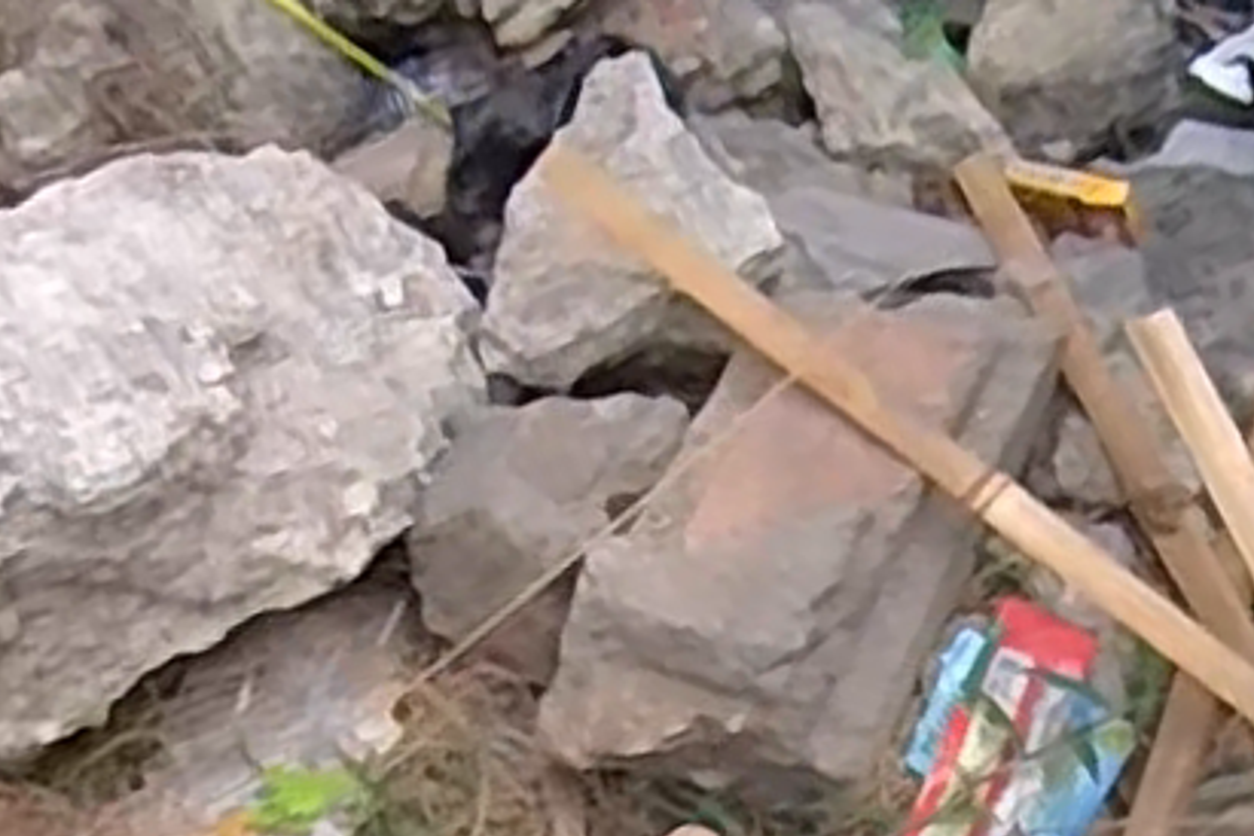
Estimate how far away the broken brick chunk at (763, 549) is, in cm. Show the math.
Edges: (921, 299), (696, 783)
Real size ≈ 27.4 cm
Size in the image = sqrt((921 - 696)^2 + (783 - 299)^2) = 534 px
Focal length ≈ 1900 px
Depth = focal length * real size / size in the image = 1900 * 27.4 / 534 = 97.5 cm
